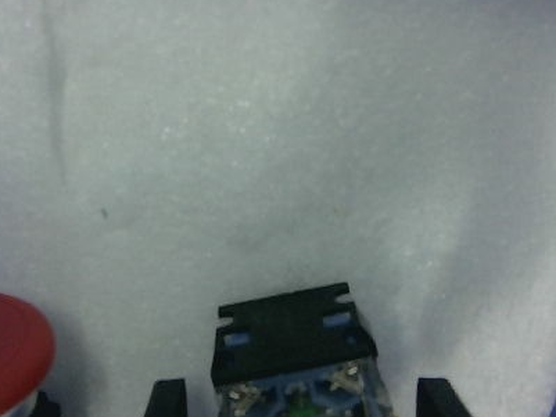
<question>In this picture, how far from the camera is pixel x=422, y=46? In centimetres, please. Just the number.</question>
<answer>16.0</answer>
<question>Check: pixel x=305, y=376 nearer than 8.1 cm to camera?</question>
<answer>No.</answer>
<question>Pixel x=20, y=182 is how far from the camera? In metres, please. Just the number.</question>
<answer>0.165</answer>
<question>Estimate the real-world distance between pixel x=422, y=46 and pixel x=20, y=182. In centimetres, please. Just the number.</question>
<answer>10.8</answer>
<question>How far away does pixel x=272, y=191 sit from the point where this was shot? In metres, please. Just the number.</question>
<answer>0.172</answer>
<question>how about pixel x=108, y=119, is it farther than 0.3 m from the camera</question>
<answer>No.</answer>
